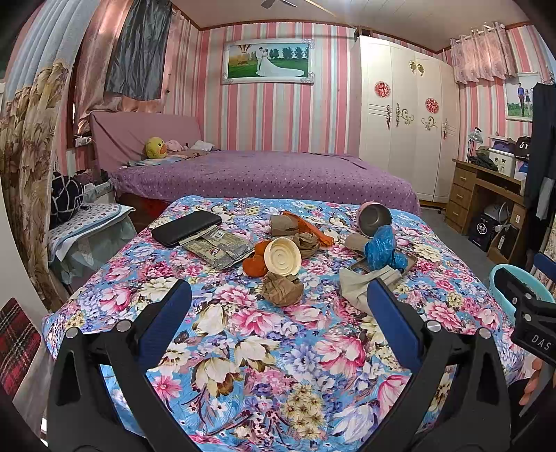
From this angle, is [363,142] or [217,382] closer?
[217,382]

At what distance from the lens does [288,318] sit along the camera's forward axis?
0.752 feet

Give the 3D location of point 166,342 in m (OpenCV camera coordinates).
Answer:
(-0.049, 0.053, 0.074)

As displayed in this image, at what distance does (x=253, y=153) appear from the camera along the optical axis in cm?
218.0

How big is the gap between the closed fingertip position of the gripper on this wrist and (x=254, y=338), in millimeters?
130

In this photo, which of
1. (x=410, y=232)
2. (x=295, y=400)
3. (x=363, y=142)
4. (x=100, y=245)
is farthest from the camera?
(x=363, y=142)

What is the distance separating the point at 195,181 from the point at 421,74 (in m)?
2.96

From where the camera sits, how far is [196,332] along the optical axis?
21.3 centimetres

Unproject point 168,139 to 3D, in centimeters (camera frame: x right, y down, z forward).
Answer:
(-125.4, -94.1, 212.1)

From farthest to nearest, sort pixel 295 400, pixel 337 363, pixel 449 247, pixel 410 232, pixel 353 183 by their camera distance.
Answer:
pixel 449 247 > pixel 353 183 > pixel 410 232 > pixel 337 363 > pixel 295 400

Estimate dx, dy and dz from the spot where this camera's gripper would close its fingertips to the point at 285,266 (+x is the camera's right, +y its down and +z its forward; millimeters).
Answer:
(12, 35, 196)

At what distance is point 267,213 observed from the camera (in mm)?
537

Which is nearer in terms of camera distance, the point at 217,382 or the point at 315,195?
the point at 217,382

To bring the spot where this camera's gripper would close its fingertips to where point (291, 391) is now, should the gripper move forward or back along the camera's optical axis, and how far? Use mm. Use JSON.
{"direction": "forward", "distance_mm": 21}

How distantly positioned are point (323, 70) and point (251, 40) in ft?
3.89

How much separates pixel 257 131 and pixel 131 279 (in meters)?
2.99

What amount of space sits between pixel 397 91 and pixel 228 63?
238.4 cm

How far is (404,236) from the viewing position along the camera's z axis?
44.3 centimetres

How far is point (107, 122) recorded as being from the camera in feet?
3.91

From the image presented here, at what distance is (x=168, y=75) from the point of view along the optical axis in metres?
1.78

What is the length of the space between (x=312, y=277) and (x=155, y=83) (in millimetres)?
2340

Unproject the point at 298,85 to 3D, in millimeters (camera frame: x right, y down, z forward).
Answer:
(292, -1921, 2606)

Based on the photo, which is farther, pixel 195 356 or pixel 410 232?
pixel 410 232

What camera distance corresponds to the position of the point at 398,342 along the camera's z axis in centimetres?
6.8

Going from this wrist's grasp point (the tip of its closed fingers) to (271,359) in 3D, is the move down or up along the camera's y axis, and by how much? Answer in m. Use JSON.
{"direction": "down", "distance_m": 0.106}

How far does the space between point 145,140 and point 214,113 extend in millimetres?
1433

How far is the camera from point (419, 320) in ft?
0.22
